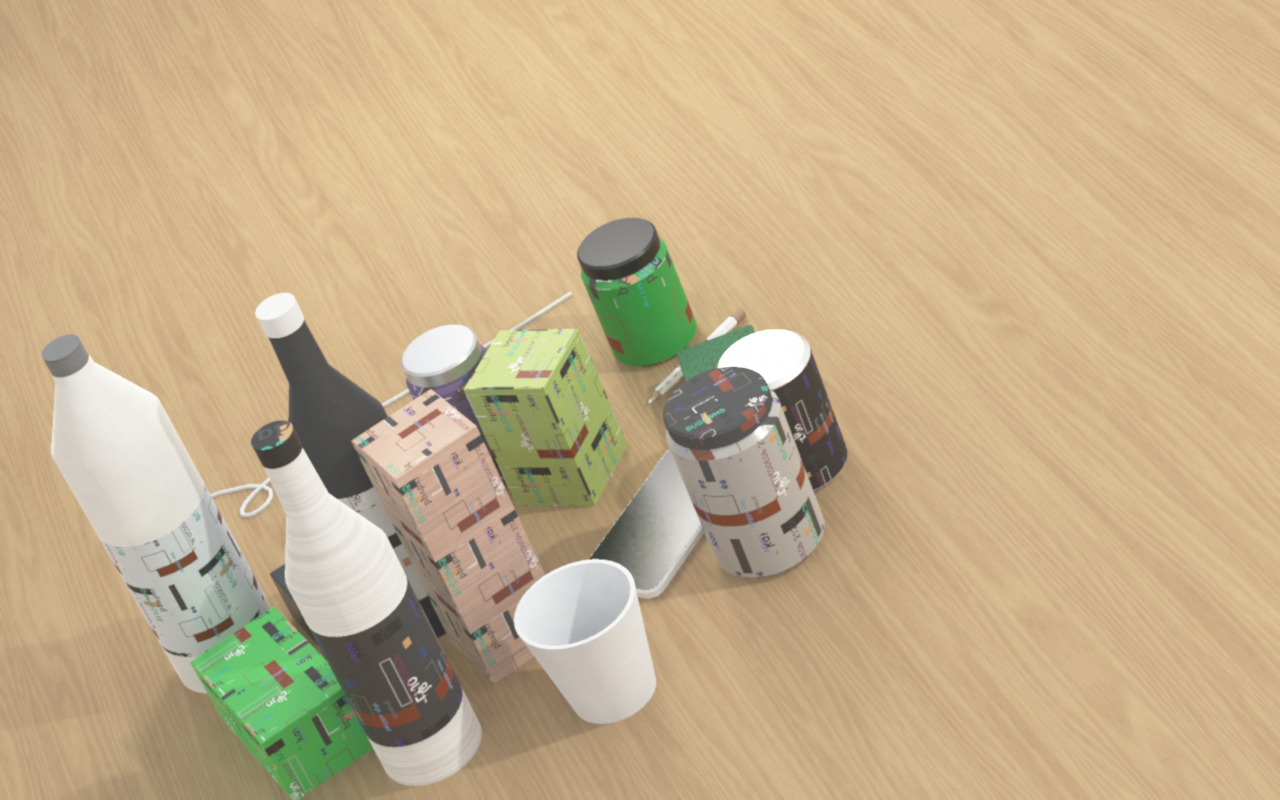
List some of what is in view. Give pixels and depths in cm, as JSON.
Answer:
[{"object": "box", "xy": [282, 703], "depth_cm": 207.6}]

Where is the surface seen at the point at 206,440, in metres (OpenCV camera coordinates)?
(-0.377, 0.035, 2.495)

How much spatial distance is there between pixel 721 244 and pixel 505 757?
59.9 centimetres

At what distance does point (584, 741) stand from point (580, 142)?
0.810m

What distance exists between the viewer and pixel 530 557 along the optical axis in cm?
208.5

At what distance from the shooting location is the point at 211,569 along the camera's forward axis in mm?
2157

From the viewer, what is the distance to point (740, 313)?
2369mm

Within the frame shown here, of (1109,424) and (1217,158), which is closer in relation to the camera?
(1109,424)

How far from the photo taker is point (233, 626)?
2.185 metres

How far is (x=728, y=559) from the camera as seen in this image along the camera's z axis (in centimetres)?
210.5

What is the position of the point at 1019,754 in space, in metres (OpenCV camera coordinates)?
(0.249, 0.233, 1.887)

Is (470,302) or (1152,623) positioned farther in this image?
(470,302)

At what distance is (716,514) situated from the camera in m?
2.075

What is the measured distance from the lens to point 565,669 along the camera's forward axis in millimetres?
2000

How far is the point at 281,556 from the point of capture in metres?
2.326

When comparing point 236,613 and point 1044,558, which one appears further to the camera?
point 236,613

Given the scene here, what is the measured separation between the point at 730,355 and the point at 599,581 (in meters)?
0.213

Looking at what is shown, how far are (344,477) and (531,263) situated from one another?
511 millimetres
